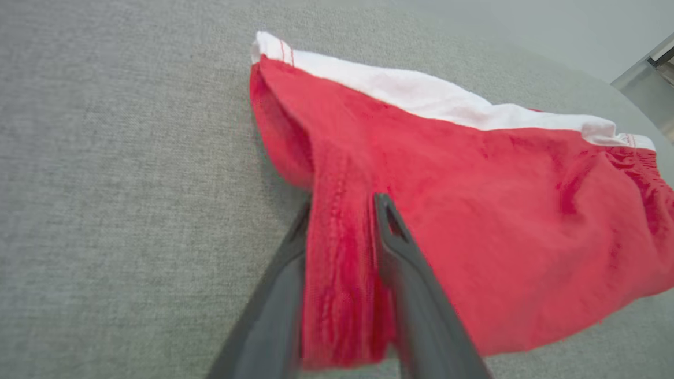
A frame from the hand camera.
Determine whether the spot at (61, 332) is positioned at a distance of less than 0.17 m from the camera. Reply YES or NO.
YES
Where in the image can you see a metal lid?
Metal lid not found
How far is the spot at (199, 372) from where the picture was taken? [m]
~0.09 m
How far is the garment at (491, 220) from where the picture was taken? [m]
~0.13 m
